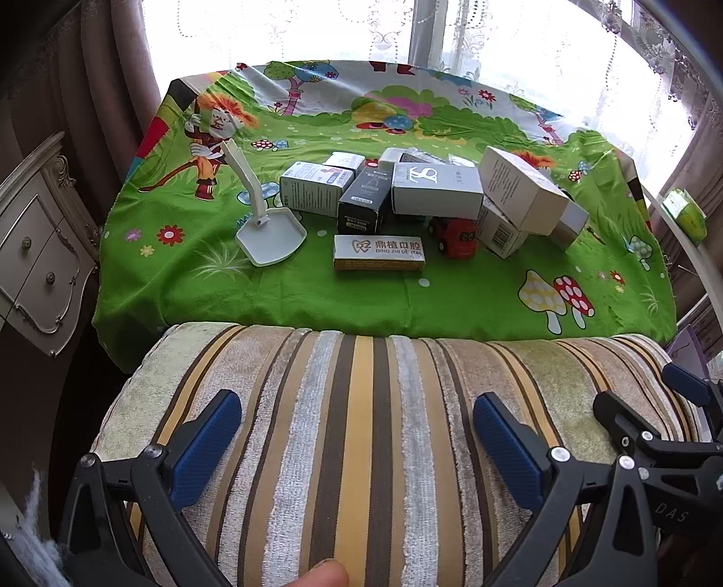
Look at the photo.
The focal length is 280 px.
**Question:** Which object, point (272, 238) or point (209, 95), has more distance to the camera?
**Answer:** Point (209, 95)

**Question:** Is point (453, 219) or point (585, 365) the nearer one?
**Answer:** Point (585, 365)

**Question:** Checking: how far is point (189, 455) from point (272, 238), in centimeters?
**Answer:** 20.7cm

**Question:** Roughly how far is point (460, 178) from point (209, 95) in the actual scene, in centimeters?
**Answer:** 42.6cm

